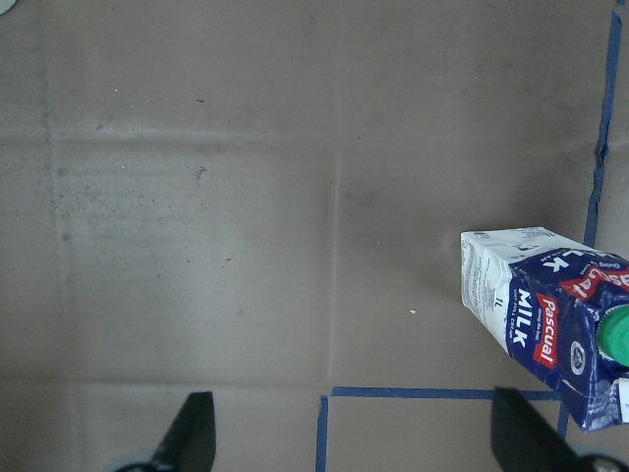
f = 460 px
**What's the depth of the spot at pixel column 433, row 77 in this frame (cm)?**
The spot at pixel column 433, row 77 sits about 38.6 centimeters away.

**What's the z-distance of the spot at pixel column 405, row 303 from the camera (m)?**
That's 0.425 meters.

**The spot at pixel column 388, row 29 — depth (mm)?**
That's 379 millimeters.

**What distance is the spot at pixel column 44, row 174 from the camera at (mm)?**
402 millimeters or so.

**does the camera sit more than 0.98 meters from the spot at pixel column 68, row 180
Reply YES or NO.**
NO

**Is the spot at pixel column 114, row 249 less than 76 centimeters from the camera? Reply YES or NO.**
YES

